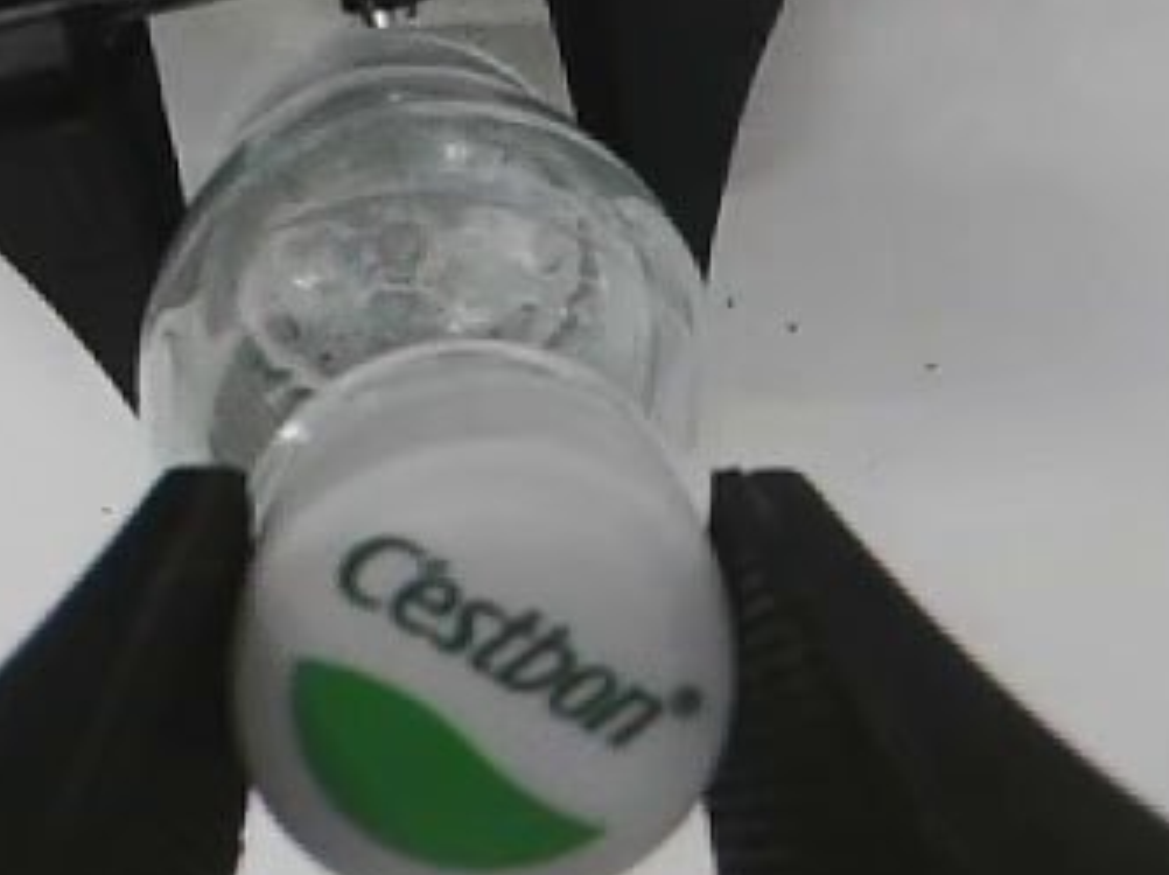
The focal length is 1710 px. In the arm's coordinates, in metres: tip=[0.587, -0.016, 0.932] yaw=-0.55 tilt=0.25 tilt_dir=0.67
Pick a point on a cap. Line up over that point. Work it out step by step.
Cap: at (481, 666)
Spot straight below the gripper: (486, 604)
Error right in the picture ≈ -0.002 m
Error up in the picture ≈ 0.003 m
Picture right, in the arm's axes = (cos(yaw), sin(yaw)) = (cos(-0.55), sin(-0.55)) = (0.853, -0.523)
Picture up, in the arm's axes = (-sin(yaw), cos(yaw)) = (0.523, 0.853)
Move = error right · picture right + error up · picture up = -0.002 · (0.853, -0.523) + 0.003 · (0.523, 0.853) = (0.000, 0.004) m
Goal = tip + move = (0.587, -0.016) + (0.000, 0.004) = (0.587, -0.012) m
Length of the move = √(0.000² + 0.004²) = 0.004 m
Lined up to begin with (within 0.02 m)? 0.004 < 0.02, so yes
